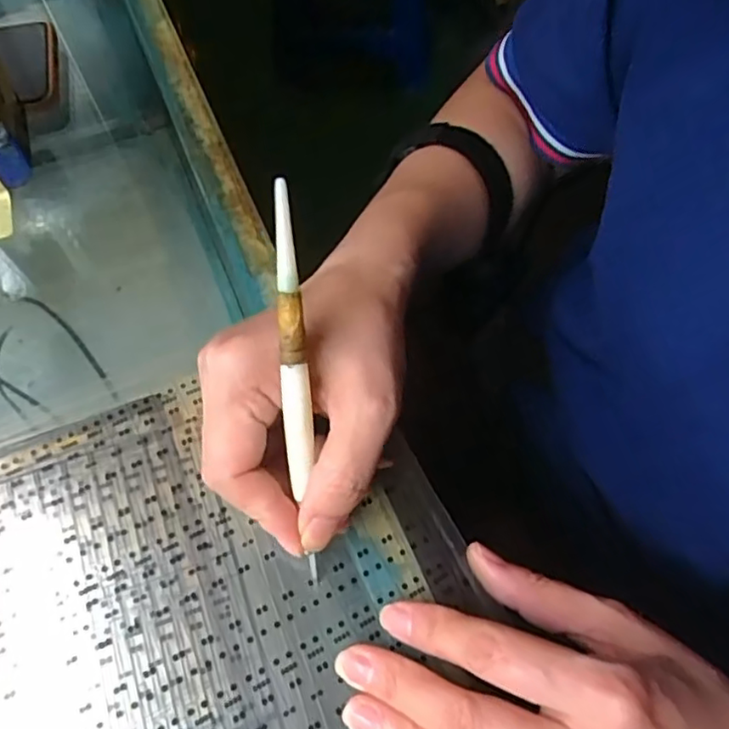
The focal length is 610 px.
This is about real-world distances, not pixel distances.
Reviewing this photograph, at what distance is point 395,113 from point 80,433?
5.274ft

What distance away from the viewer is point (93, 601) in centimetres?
23.3

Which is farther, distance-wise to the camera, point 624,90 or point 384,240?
point 624,90

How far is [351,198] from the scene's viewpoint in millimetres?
1773

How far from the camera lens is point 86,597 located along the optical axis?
234mm

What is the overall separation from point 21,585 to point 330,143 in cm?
157.5

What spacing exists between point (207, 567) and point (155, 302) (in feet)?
1.02

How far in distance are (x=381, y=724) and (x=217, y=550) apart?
8.8 cm

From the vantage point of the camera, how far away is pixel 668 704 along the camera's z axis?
189 millimetres

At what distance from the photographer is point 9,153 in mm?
313

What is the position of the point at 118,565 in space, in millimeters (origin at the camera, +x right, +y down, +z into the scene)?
(-96, 79, 240)

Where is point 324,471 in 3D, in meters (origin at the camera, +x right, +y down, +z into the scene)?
(-0.014, 0.038, 0.218)

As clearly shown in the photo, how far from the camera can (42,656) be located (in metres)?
0.23

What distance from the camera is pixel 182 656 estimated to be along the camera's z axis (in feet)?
0.74

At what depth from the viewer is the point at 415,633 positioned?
223 mm

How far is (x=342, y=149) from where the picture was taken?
1.68m

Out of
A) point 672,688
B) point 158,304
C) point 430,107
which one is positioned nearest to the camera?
point 672,688

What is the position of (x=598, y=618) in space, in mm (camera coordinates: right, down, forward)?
(88, 95, 230)

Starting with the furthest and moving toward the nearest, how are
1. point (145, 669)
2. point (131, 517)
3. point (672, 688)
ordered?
point (131, 517), point (145, 669), point (672, 688)

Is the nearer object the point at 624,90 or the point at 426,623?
the point at 426,623

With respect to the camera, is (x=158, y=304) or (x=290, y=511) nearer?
(x=290, y=511)

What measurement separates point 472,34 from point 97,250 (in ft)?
4.74

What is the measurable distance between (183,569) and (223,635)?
0.03 metres
